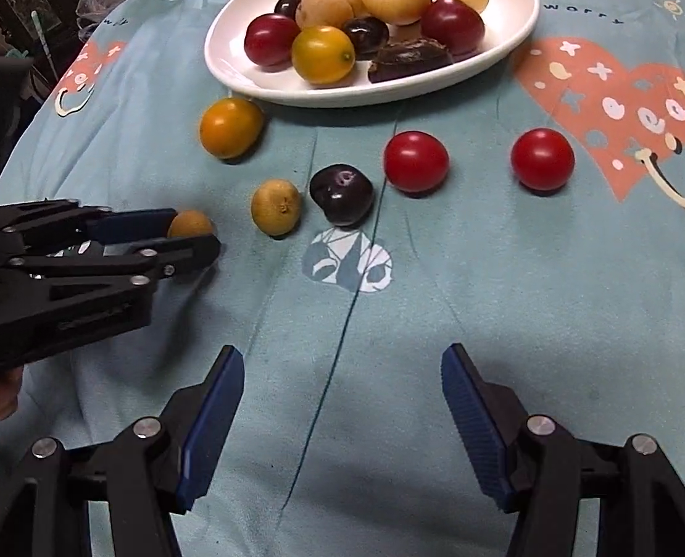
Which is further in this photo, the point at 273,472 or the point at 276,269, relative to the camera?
the point at 276,269

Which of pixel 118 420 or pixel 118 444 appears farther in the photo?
pixel 118 420

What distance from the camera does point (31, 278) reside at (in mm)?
101

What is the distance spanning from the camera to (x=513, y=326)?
153mm

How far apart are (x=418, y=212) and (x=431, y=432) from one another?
0.104 metres

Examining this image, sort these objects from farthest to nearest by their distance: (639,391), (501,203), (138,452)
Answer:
(501,203) → (639,391) → (138,452)

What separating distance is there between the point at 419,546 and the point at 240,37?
0.355 meters

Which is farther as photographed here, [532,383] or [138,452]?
[532,383]

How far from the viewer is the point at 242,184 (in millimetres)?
217

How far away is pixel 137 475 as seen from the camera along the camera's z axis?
59 millimetres

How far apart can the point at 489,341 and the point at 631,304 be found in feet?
0.243

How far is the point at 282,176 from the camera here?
21.2 cm

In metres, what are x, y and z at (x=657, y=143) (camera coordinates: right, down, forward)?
(0.190, -0.077, 0.158)

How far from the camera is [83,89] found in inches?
13.41

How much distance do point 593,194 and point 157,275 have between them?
8.45 inches

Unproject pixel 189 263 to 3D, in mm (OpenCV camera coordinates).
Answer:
(-75, -6, 175)

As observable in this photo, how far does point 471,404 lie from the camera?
9.1cm

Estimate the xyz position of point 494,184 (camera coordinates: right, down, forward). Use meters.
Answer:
(0.077, -0.047, 0.178)

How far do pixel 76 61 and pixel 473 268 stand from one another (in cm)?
55.2

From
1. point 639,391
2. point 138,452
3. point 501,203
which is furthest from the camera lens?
point 501,203

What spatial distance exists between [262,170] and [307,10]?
0.392 ft

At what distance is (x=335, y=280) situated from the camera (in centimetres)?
18.2

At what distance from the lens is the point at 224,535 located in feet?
0.466
